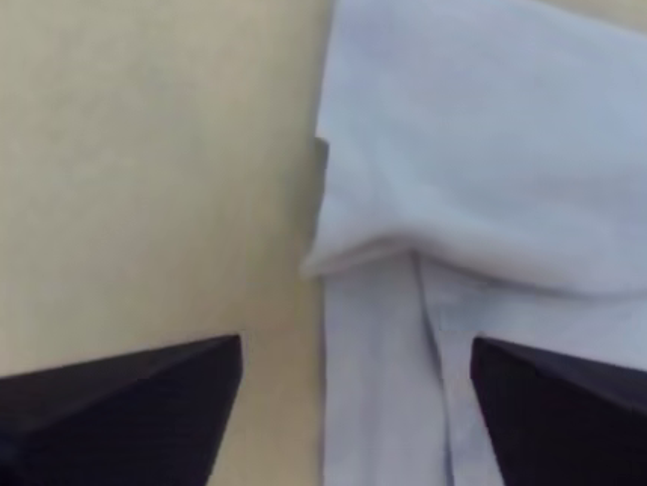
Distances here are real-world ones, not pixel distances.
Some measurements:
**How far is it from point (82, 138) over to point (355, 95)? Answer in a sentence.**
The 3D distance between point (82, 138) and point (355, 95) comes to 9.2 cm.

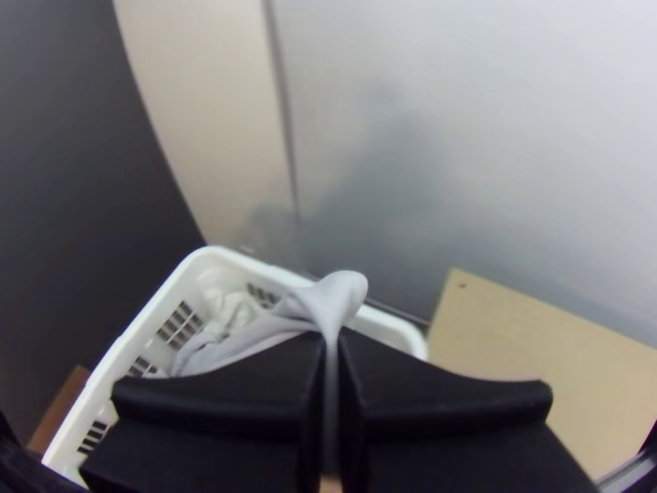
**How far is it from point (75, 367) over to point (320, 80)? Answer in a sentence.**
The 3D distance between point (75, 367) and point (320, 80) comes to 129.6 cm.

